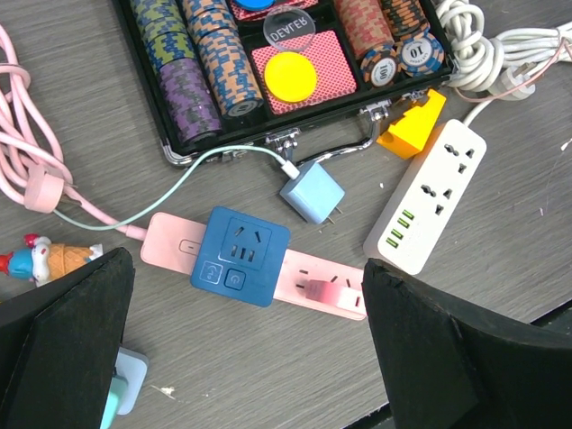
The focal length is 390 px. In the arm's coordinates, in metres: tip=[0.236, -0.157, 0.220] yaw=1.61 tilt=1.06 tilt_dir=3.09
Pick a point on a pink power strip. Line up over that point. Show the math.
Pink power strip: pixel (319, 283)
Going straight down, the gripper lands at: (223, 275)
Offset right in the picture ~ 0.076 m
Offset up in the picture ~ -0.006 m
Picture right, in the arm's axes = (cos(yaw), sin(yaw)) = (cos(1.61), sin(1.61)) = (-0.039, 0.999)
Picture up, in the arm's axes = (-sin(yaw), cos(yaw)) = (-0.999, -0.039)
Move = offset right * picture right + offset up * picture up = 0.076 * (-0.039, 0.999) + (-0.006) * (-0.999, -0.039) = (0.003, 0.076) m
New position = tip + move = (0.236, -0.157) + (0.003, 0.076) = (0.239, -0.081) m
Length of the move = sqrt(0.003**2 + 0.076**2) = 0.076 m
Lined up already (within 0.02 m)? 0.076 >= 0.02, so no
